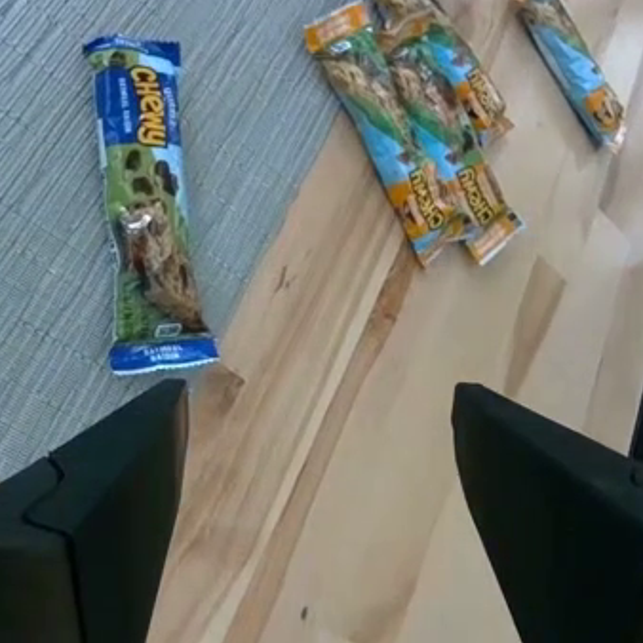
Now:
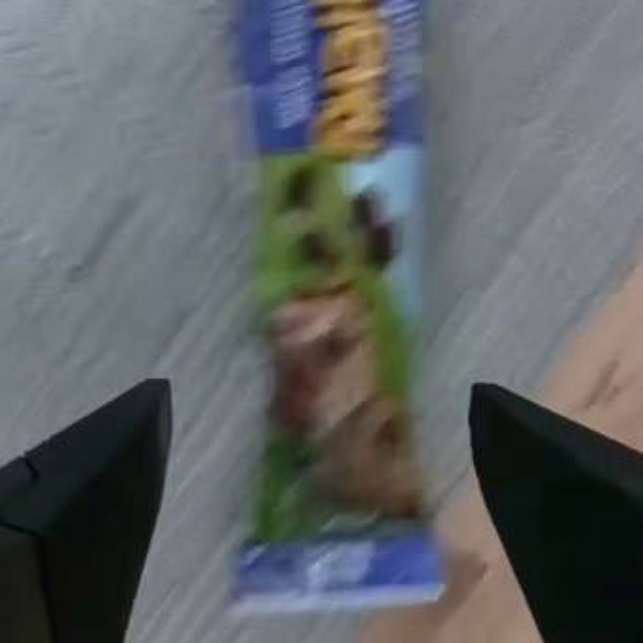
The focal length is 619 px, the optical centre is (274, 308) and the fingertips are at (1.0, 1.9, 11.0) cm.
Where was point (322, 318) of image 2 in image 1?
[147, 214]
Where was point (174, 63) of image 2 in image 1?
[64, 110]
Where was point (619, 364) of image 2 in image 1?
[287, 269]
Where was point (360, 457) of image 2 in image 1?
[170, 284]
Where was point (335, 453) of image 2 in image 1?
[158, 282]
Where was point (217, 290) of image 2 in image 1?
[88, 219]
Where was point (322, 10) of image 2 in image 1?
[137, 88]
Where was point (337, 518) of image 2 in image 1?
[161, 326]
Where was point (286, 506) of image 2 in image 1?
[135, 312]
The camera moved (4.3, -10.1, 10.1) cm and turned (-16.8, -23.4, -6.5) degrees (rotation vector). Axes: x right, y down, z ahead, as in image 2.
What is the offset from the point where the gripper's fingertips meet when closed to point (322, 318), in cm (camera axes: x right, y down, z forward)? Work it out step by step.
Match in image 1: (147, 214)
Lens distortion: small
With the camera's turn undone = (147, 214) rotated by (16.8, 23.4, 6.5) degrees = (429, 10)
Parallax in y = 10 - 318 = -308 px
Pixels from centre = 10 - 308 = -298 px
Depth = (focal length × move down - pixels from centre × move ahead) / parallax = (619 × (-10.1) - (-298) × 10.1) / (-308) = (-6251.9 - (-3009.8)) / (-308) = -3242.1 / (-308) = 10.5 cm
Right of the camera = (x - centre x) × depth / focal length = (322 - 274) × 10.5 / 619 = 0.8 cm
Down from the camera = (y - centre y) × depth / focal length = (318 - 308) × 10.5 / 619 = 0.2 cm
Offset = (right, down, depth) - fingertips = (0.8, 0.2, 10.5) - (1.0, 1.9, 11.0) = (-0.2, -1.7, -0.5) cm
If I closed now, would that point be between the fingertips? maybe
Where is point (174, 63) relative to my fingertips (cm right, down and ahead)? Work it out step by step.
Match in image 1: (64, 110)
Lens distortion: small
With the camera's turn undone = (64, 110) rotated by (16.8, 23.4, 6.5) degrees = (351, -115)
Parallax in y = -115 - 63 = -178 px
Pixels from centre = -115 - 308 = -423 px
Depth = (focal length × move down - pixels from centre × move ahead) / parallax = (619 × (-10.1) - (-423) × 10.1) / (-178) = (-6251.9 - (-4272.3)) / (-178) = -1979.6 / (-178) = 11.1 cm
Right of the camera = (x - centre x) × depth / focal length = (174 - 274) × 11.1 / 619 = -1.8 cm
Down from the camera = (y - centre y) × depth / focal length = (63 - 308) × 11.1 / 619 = -4.4 cm
Offset = (right, down, depth) - fingertips = (-1.8, -4.4, 11.1) - (1.0, 1.9, 11.0) = (-2.8, -6.3, 0.1) cm
If I closed now, would that point be between the fingertips? no
